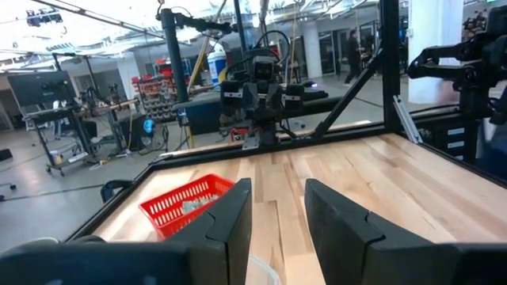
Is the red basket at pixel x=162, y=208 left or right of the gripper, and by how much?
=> Left by 17.2 centimeters
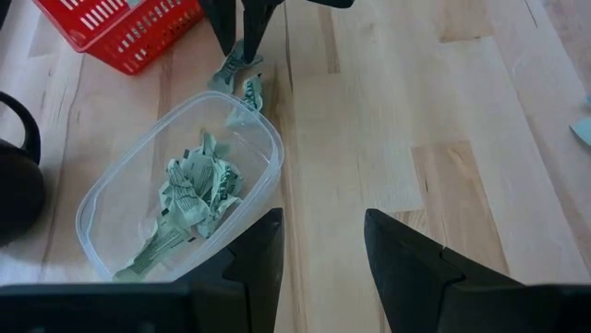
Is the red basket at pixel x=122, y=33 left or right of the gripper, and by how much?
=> Left by 16.7 centimeters
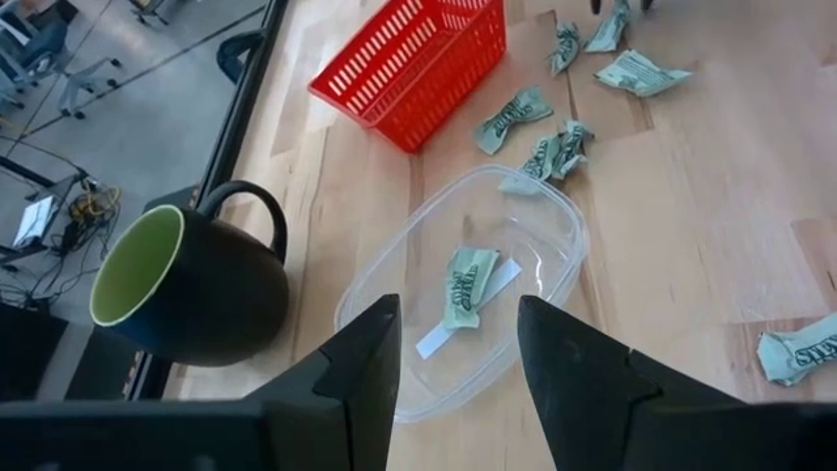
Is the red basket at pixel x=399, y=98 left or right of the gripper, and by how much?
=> Left by 2.7 centimeters
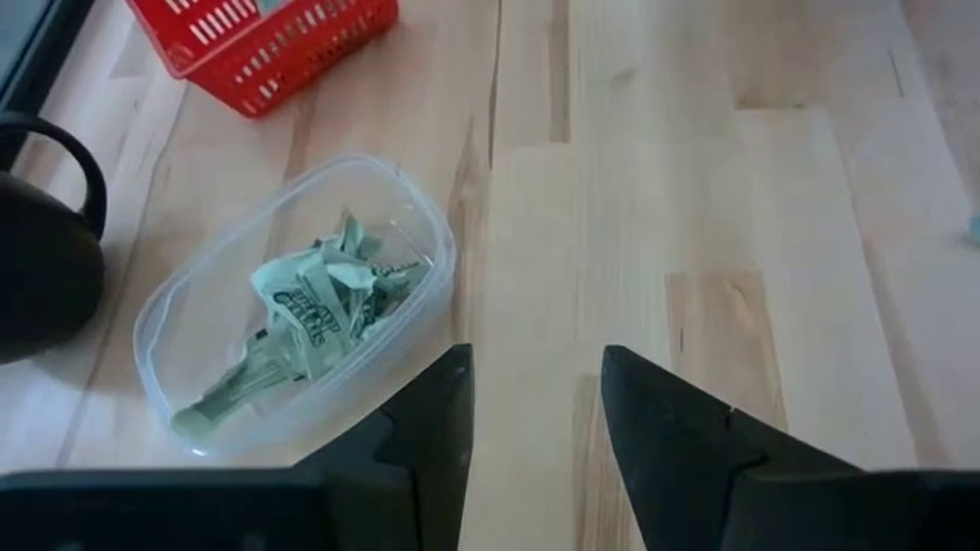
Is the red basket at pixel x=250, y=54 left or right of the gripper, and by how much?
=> Left by 15.4 centimeters
